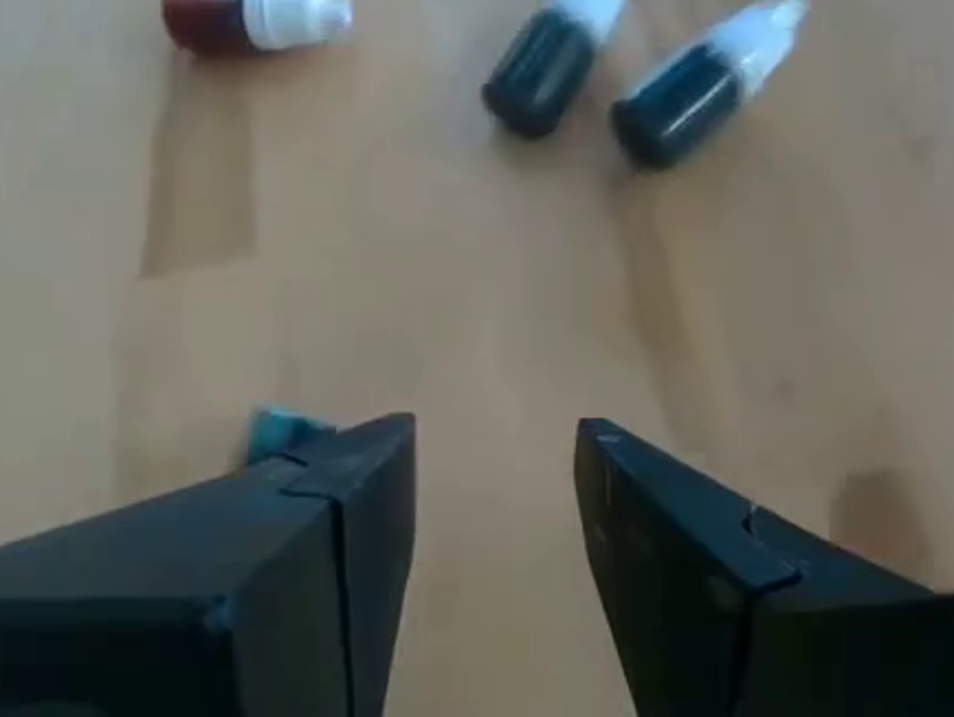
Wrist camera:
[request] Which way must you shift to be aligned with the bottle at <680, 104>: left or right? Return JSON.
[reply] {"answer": "right"}
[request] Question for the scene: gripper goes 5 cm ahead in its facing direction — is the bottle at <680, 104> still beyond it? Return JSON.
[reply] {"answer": true}
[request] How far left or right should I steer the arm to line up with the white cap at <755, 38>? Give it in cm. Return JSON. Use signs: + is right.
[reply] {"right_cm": 5.9}
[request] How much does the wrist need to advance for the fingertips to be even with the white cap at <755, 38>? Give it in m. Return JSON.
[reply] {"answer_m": 0.072}
